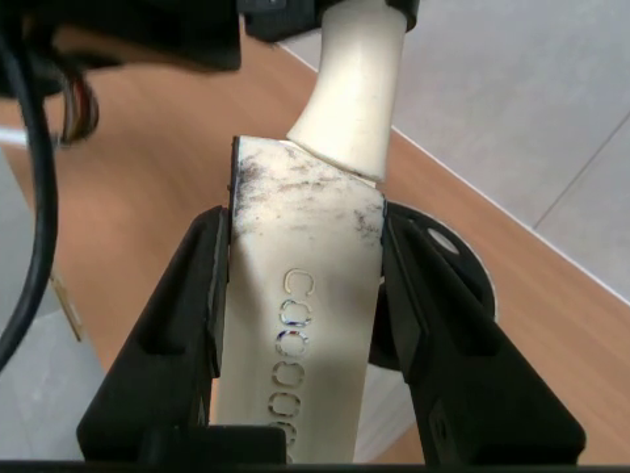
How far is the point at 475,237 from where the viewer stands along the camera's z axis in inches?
24.06

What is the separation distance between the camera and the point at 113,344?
0.41m

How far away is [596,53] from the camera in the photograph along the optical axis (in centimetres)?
49.1

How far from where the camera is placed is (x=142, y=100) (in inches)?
30.25

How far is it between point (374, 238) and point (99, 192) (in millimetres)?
545

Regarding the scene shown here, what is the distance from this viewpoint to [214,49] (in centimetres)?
15.5

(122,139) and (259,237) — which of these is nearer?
(259,237)

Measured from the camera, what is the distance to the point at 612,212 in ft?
1.72

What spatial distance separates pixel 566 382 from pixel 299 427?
485mm

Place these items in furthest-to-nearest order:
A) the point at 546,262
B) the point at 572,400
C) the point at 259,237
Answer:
the point at 546,262 > the point at 572,400 > the point at 259,237

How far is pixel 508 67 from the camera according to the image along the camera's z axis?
56.2 centimetres

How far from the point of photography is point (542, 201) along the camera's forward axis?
0.58 m

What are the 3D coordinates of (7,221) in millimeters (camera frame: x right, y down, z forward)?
(-704, -34, 918)

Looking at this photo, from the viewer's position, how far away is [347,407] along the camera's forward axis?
0.412 feet

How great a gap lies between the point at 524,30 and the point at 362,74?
1.690 feet

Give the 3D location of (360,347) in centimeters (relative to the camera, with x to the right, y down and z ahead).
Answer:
(1.3, 3.2, 12.5)

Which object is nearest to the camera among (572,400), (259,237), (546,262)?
(259,237)

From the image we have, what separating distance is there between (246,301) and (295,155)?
0.04m

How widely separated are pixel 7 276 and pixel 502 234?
110.0cm

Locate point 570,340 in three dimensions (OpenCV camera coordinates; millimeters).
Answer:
(301, 124, 543)

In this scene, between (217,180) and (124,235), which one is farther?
(217,180)

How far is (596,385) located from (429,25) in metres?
0.50
